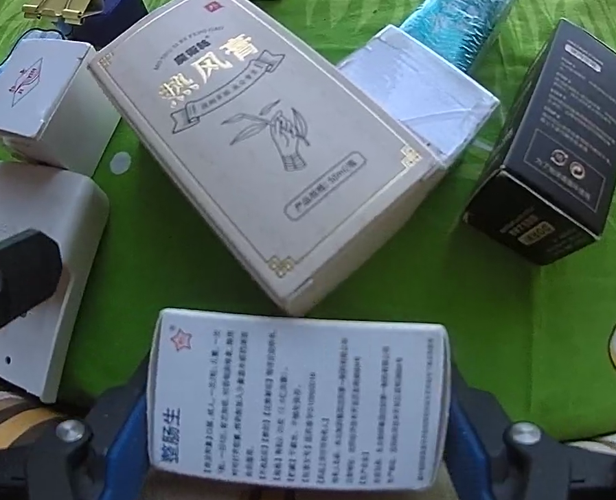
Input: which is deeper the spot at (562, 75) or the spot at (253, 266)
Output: That would be the spot at (562, 75).
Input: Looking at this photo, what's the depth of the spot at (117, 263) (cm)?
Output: About 14.3 centimeters from the camera.
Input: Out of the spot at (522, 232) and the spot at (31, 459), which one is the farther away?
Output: The spot at (522, 232), I'd say.
